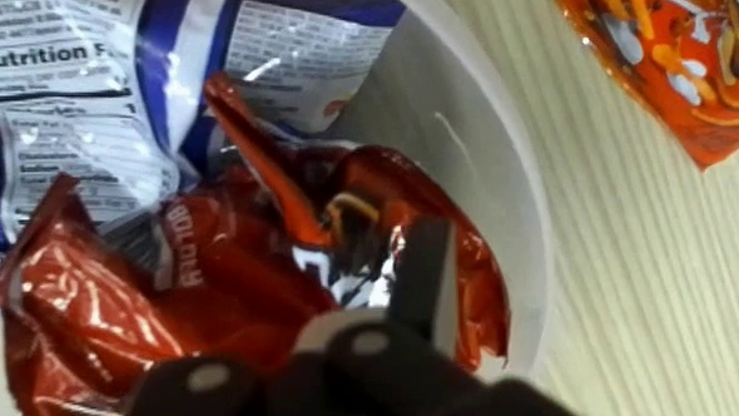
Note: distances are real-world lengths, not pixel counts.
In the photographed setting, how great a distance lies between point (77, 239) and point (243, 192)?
4.7 cm

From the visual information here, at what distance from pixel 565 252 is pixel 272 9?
13.8cm

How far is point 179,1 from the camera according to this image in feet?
0.783

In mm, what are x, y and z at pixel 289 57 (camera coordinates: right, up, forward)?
(-20, 39, 239)

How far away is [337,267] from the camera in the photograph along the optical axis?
21.0 cm

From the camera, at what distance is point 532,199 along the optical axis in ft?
0.704

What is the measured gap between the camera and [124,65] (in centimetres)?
24.5

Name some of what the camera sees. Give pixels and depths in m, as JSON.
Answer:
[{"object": "crumpled red chip bag", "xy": [208, 281], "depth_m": 0.245}, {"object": "blue-and-white bag", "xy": [65, 80], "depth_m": 0.257}]

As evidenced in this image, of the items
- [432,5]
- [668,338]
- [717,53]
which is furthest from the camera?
[668,338]

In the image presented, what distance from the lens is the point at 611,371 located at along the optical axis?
0.335 metres

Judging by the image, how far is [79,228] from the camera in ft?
0.746

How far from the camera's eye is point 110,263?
0.225m

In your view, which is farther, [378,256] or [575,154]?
[575,154]

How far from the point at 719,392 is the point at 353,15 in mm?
202

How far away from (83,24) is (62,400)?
3.62 inches

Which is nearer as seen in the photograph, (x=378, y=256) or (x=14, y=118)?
(x=378, y=256)

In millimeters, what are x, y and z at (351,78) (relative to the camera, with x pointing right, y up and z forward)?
(-5, 36, 253)

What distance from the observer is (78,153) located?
273 millimetres
